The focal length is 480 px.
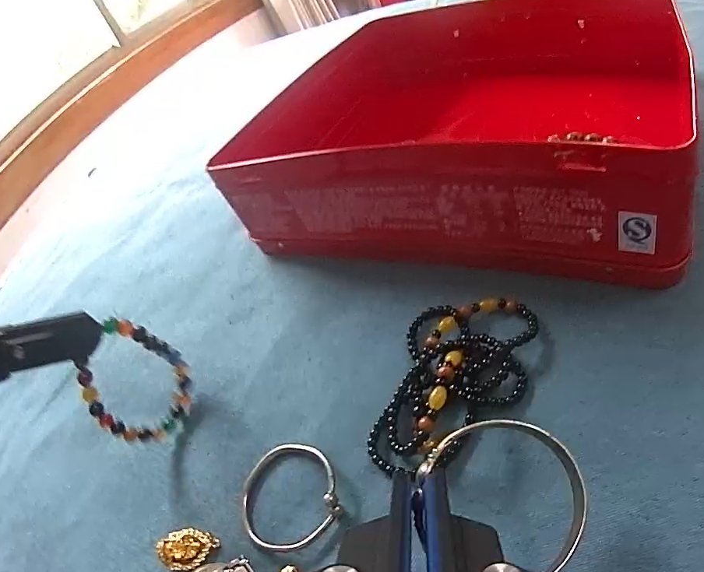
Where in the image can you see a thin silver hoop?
[565, 461]

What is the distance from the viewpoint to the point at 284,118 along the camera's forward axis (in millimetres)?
316

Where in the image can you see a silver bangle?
[292, 501]

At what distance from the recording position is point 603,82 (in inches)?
11.76

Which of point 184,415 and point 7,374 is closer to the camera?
point 7,374

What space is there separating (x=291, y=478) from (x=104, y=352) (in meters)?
0.21

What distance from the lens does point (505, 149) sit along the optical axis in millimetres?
164

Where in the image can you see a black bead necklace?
[455,377]

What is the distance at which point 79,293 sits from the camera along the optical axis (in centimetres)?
41.4

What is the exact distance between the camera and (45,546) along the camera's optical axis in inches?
8.65

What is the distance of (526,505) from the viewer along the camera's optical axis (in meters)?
0.14

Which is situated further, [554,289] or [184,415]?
[184,415]

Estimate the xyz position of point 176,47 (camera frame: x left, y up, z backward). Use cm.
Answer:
(69.5, 93.7, -160.6)

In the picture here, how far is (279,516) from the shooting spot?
0.17 metres

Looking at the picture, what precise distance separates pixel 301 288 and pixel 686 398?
0.20 metres

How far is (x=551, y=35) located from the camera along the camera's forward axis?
31.3 centimetres

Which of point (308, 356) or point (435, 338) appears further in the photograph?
point (308, 356)

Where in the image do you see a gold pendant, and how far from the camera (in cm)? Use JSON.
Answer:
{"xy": [187, 548], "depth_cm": 17.8}

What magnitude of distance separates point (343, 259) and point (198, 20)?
6.122 ft

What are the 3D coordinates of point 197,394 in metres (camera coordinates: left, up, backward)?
(0.084, -0.055, -0.242)

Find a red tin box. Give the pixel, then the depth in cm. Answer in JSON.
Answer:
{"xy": [455, 213], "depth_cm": 20.1}

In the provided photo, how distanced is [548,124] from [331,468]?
0.25 m
